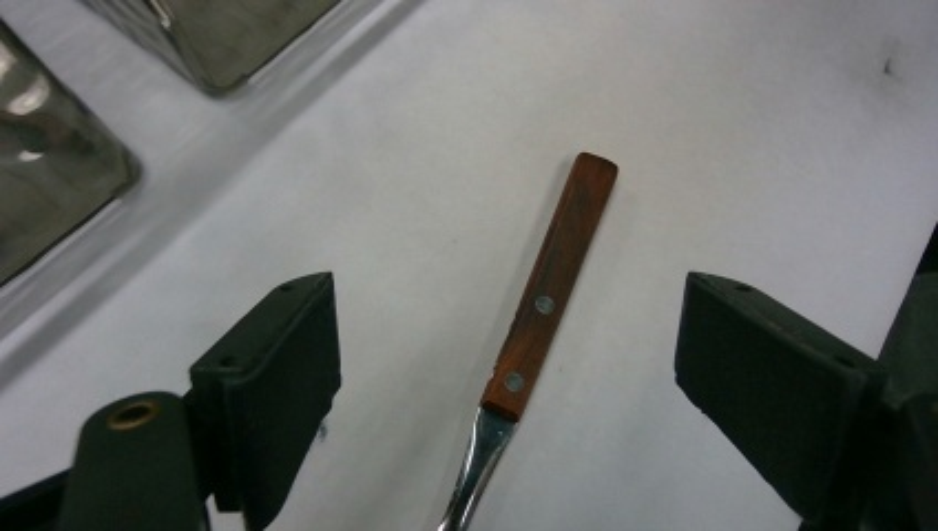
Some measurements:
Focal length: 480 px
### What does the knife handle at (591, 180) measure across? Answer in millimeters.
15 mm

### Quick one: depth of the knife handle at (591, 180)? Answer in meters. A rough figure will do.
0.17 m

